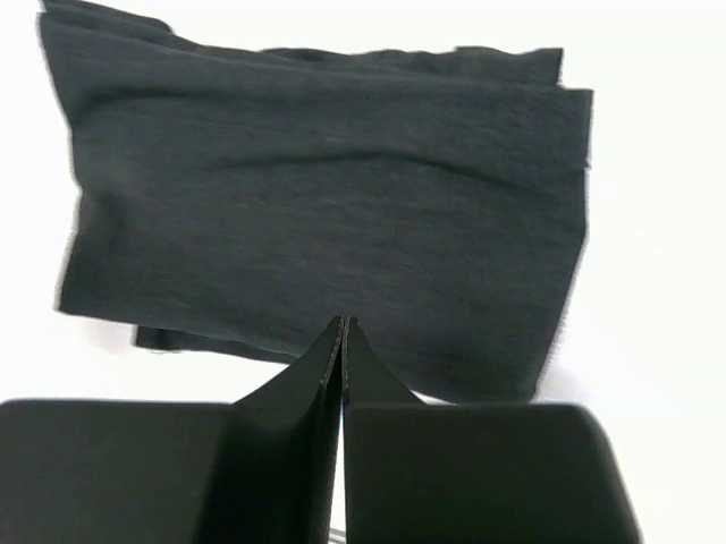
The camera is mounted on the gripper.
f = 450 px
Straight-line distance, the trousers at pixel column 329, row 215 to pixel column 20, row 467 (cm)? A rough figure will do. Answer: 23cm
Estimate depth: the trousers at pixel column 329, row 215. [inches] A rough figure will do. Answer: 10in
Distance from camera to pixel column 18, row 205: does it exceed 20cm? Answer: yes
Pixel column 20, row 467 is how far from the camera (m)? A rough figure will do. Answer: 0.03m
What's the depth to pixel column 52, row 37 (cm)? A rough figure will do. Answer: 26cm
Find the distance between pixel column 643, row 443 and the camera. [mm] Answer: 245mm
